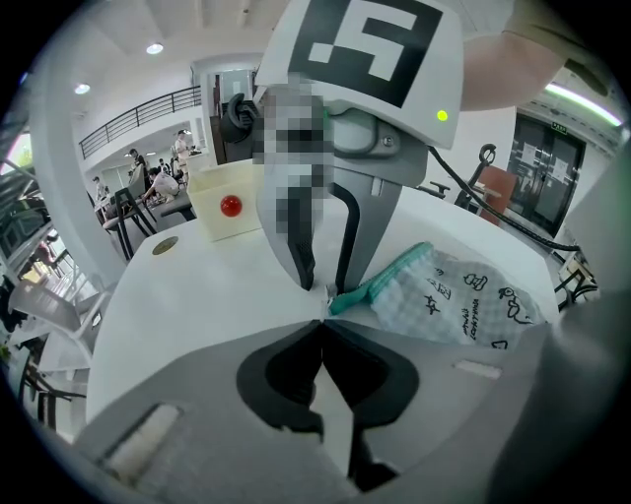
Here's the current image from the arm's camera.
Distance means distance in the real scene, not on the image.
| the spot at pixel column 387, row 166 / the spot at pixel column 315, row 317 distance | 12.7 centimeters |
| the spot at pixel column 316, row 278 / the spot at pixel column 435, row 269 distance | 13.3 centimeters |
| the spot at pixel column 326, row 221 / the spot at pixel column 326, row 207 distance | 6.7 centimeters |
